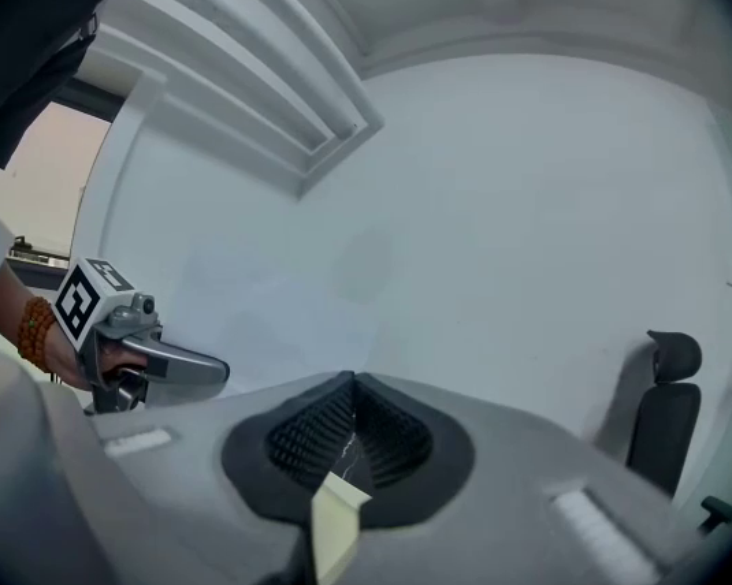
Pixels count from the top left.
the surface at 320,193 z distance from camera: 1.12 m
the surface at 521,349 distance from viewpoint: 0.65 m
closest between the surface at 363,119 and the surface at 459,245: the surface at 459,245
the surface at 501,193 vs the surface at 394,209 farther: the surface at 394,209
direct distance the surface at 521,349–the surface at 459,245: 0.45 m
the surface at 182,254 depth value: 0.73 m
